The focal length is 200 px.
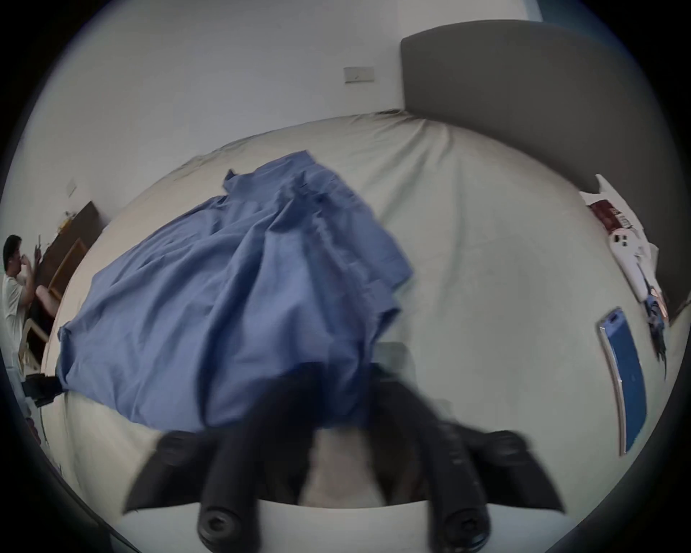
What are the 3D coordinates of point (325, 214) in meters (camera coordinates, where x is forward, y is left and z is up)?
(0.208, 0.021, 0.066)

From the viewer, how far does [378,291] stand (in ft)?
0.447

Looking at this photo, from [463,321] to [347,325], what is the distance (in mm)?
80

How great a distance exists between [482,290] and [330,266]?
123 mm

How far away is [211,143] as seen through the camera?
0.816 metres

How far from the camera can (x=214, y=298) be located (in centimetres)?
15.5

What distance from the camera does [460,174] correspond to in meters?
0.274

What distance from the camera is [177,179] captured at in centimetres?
60.9

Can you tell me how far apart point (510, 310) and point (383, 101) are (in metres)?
1.303

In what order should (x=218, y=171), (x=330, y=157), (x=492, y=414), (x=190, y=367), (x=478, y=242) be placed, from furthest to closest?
(x=218, y=171)
(x=330, y=157)
(x=478, y=242)
(x=190, y=367)
(x=492, y=414)

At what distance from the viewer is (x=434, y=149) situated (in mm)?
363

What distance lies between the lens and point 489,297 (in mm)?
132

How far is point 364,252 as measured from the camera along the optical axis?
0.549ft

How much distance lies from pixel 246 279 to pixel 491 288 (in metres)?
0.204

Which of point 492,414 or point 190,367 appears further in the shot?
point 190,367

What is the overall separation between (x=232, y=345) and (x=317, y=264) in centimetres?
9.1

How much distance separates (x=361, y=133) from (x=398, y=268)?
1.794 ft

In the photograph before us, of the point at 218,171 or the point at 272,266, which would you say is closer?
the point at 272,266

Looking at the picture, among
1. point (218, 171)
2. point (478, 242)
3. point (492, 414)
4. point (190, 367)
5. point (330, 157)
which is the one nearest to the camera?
point (492, 414)

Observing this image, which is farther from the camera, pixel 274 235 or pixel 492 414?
pixel 274 235

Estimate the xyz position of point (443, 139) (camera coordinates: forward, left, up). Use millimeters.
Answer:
(433, -267, 374)

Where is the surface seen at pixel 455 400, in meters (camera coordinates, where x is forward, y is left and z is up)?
(0.093, -0.063, -0.071)

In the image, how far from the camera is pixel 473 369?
0.335 feet
